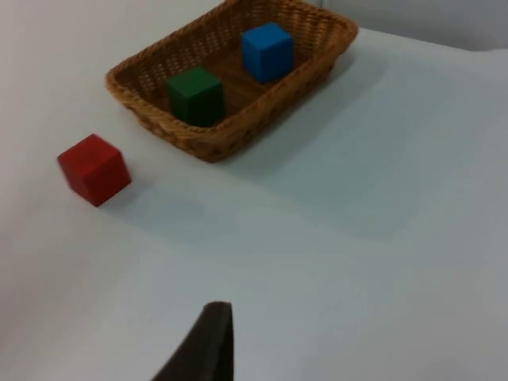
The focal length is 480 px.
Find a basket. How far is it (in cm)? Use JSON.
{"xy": [215, 143], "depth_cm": 50.3}
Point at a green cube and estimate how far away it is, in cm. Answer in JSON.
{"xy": [196, 95], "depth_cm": 54.8}
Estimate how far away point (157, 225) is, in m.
0.507
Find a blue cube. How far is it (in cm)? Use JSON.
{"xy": [267, 51], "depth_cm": 61.1}
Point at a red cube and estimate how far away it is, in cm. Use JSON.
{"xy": [94, 168], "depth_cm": 50.0}
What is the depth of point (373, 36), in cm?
71.9
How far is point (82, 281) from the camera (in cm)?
46.6
